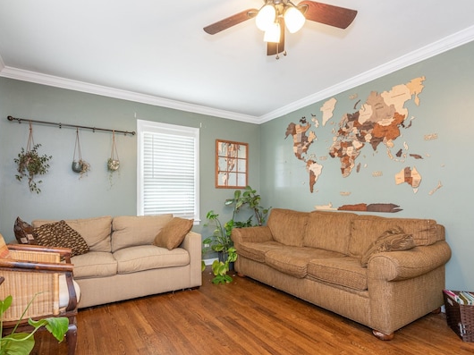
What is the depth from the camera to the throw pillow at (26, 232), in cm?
267.6
